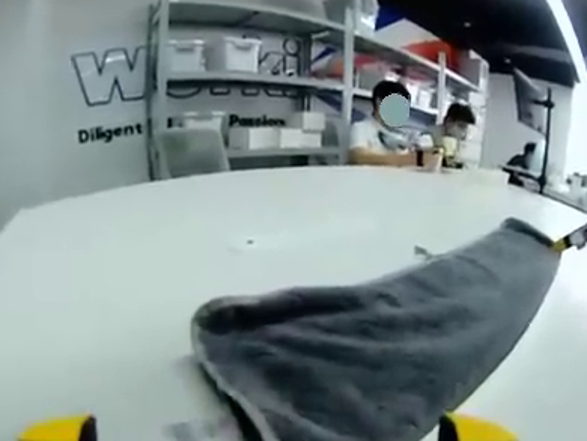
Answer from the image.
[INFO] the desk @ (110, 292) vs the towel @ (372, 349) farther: the desk
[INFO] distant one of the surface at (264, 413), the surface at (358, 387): the surface at (358, 387)
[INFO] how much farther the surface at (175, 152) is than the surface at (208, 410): 1.302 m
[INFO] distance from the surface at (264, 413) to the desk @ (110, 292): 0.255 m
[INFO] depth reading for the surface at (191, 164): 1.494 m
